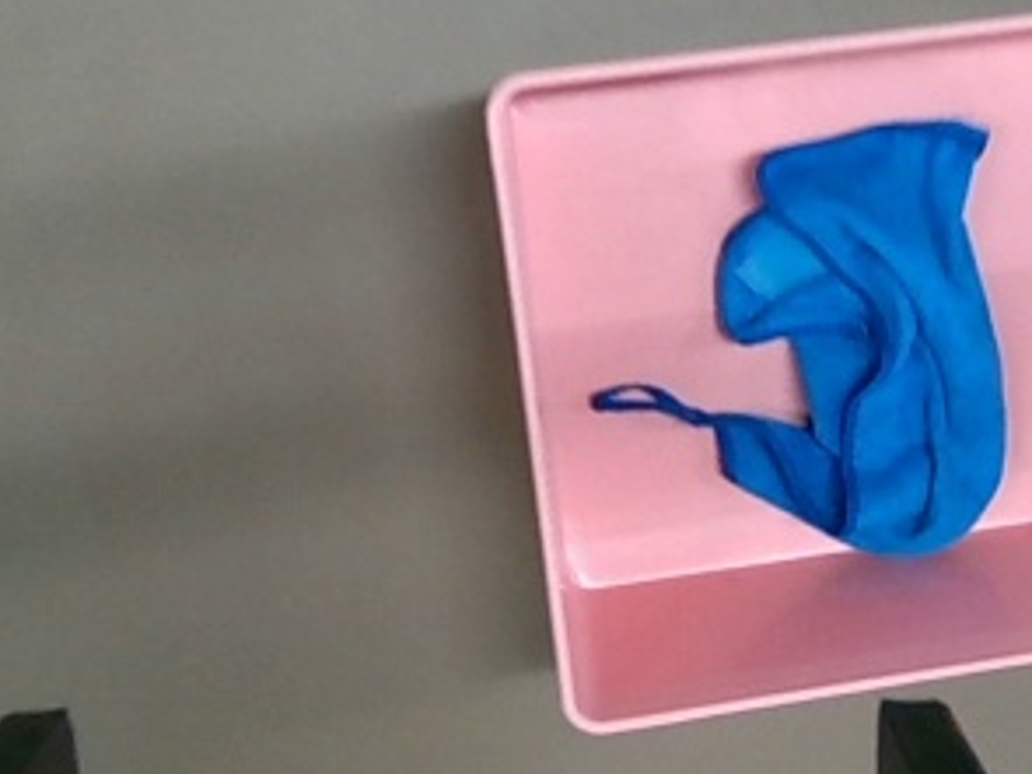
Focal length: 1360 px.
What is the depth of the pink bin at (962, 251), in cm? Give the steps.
True size ~ 25.3 cm
Edges: (935, 30), (1014, 662)
Size in the image = sqrt((1014 - 935)**2 + (662 - 30)**2) = 637 px
Distance = focal length * true size / size in the image = 1360 * 25.3 / 637 = 54.0 cm
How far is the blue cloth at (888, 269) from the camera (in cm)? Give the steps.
True size ~ 17.8 cm
Edges: (764, 499), (966, 127)
Size in the image = sqrt((966 - 764)**2 + (499 - 127)**2) = 423 px
Distance = focal length * true size / size in the image = 1360 * 17.8 / 423 = 57.2 cm
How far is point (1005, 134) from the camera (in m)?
0.570
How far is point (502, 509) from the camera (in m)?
0.583
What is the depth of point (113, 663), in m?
0.580
